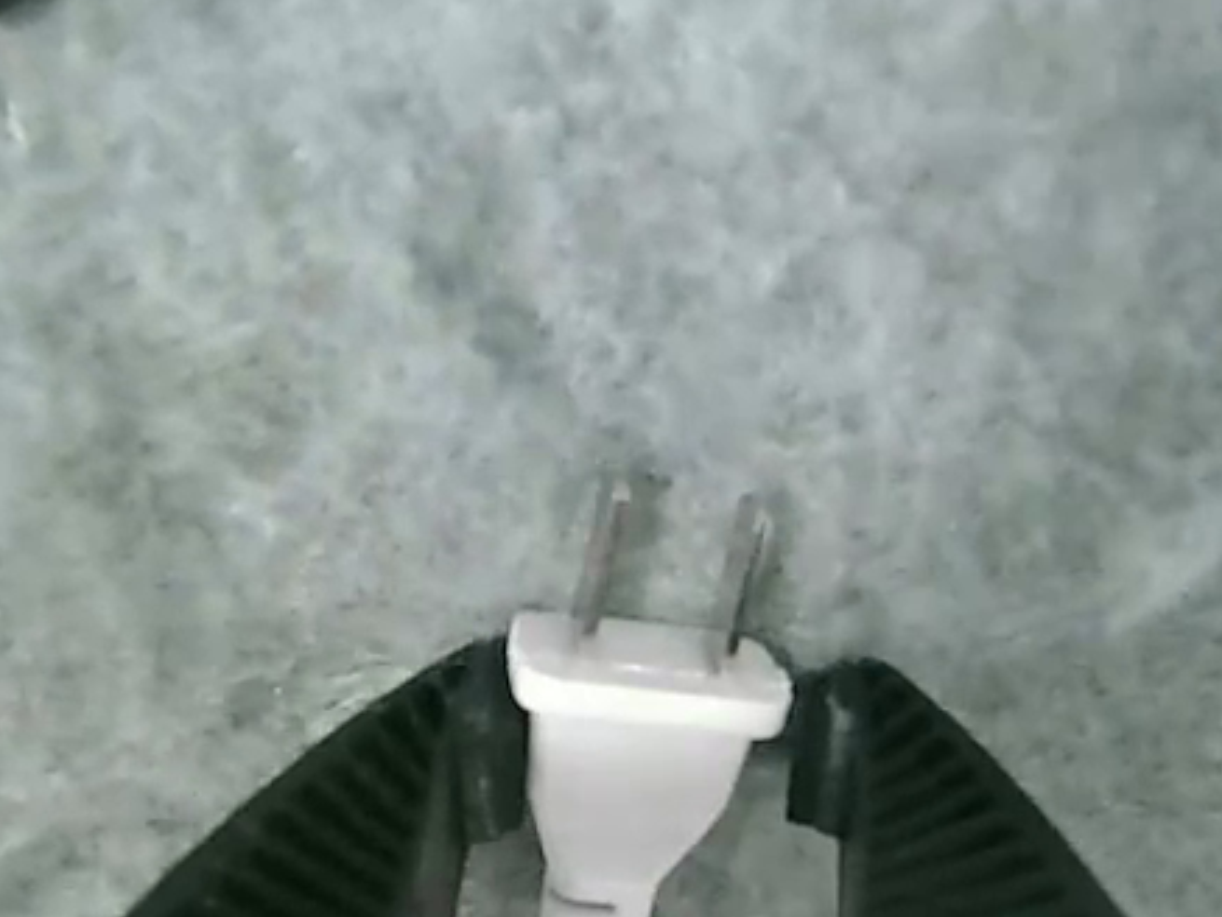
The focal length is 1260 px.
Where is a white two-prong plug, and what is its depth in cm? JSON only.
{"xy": [650, 711], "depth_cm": 11.0}
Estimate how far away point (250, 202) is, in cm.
10.1
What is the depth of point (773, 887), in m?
0.134
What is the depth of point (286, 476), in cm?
11.0
